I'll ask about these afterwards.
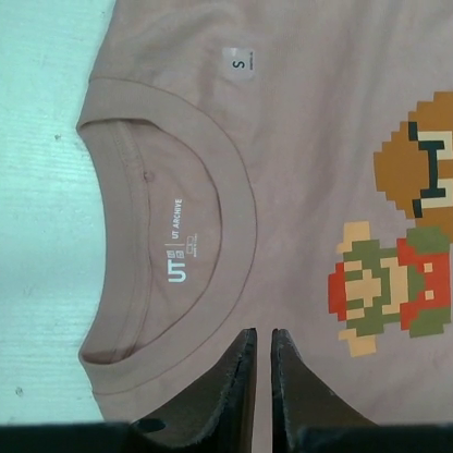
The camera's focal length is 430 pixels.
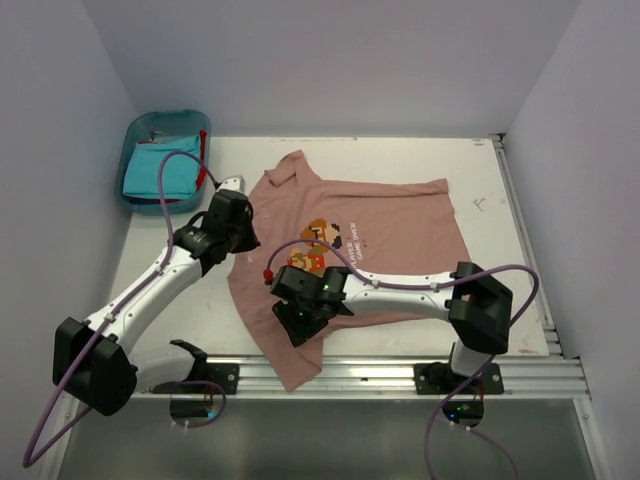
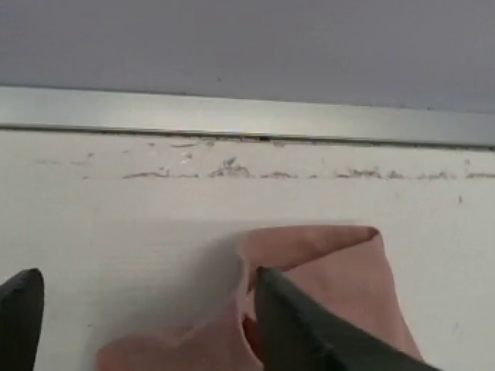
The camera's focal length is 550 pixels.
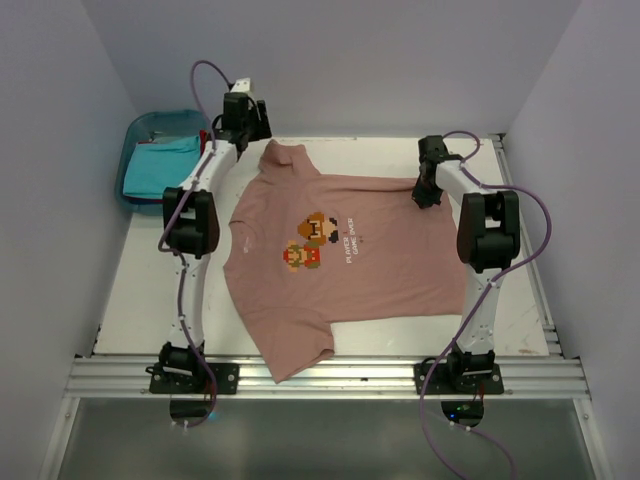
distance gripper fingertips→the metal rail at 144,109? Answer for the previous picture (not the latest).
I estimate 14.0 cm.
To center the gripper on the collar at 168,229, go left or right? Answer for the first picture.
Looks like left.
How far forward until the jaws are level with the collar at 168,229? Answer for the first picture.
I'd say 11.5 cm.
